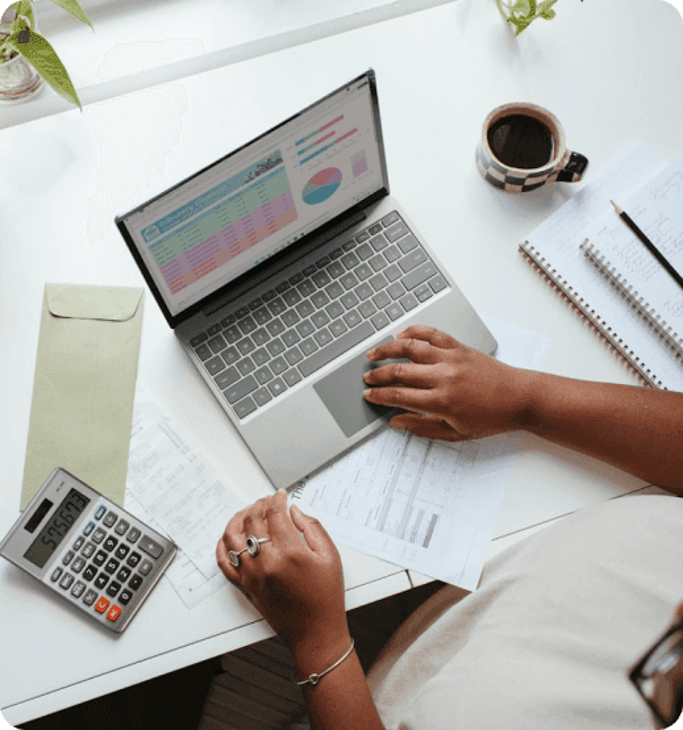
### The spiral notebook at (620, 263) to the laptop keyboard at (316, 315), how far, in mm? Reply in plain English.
I'd say 343 mm.

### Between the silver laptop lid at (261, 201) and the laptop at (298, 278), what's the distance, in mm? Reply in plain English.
My estimate is 111 mm.

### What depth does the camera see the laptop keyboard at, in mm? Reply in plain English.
1080 mm from the camera.

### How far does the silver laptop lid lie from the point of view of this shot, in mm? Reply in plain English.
It's 1007 mm away.

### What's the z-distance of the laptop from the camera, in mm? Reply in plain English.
1088 mm or so.

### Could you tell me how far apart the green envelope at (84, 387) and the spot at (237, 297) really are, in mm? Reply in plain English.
It's about 185 mm.

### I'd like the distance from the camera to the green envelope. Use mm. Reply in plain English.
1056 mm from the camera.

